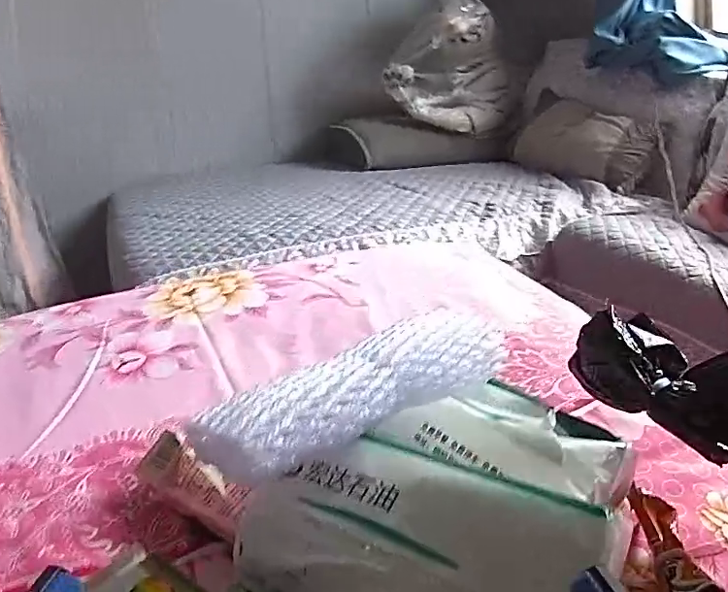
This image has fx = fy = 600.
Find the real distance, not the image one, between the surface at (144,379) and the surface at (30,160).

About 157.4 cm.

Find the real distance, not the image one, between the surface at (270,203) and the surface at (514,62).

About 129.2 cm.

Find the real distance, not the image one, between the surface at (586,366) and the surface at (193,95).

About 185.3 cm.

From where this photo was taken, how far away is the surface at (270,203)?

Its depth is about 154.1 cm.

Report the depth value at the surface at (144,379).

I'd estimate 47.7 cm.

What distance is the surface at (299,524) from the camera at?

It's roughly 22.6 cm from the lens.

